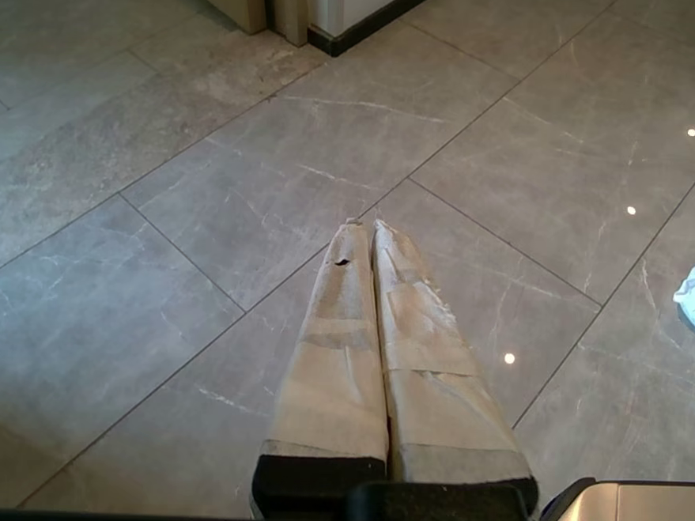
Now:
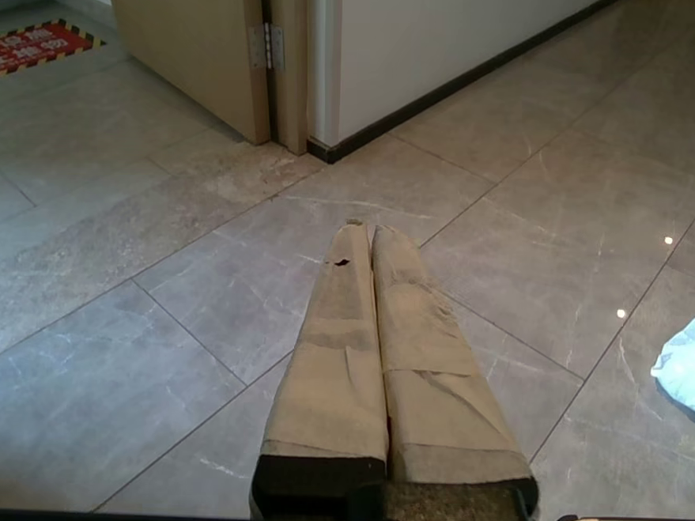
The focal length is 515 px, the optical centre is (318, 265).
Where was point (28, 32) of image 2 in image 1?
out of view
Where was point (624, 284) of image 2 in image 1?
[654, 198]
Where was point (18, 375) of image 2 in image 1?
[6, 301]
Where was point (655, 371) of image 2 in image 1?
[678, 296]
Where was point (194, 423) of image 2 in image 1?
[191, 351]
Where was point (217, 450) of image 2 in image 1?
[216, 379]
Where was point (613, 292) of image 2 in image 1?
[641, 207]
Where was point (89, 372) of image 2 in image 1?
[80, 298]
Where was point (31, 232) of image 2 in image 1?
[6, 141]
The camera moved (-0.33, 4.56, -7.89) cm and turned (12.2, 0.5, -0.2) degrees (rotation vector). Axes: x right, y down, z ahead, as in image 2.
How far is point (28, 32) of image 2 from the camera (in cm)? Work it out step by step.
Same point in image 1: out of view, so can't triangulate
Depth by eye ≈ 211.9 cm
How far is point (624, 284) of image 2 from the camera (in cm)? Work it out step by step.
Same point in image 1: (654, 198)
Lens distortion: small
With the camera's turn undone = (654, 198) rotated by (-12.2, -0.5, 0.2) degrees = (646, 309)
Disparity in y = 309 − 284 = 25 px
Pixels from centre = 309 − 265 = 44 px
Depth = (focal length × move down − pixels from centre × move ahead) ÷ disparity = (515 × 4.56 − 44 × (-7.89)) ÷ 25 = (2348.4 − (-347.16)) ÷ 25 = 2695.56 ÷ 25 = 107.8 cm
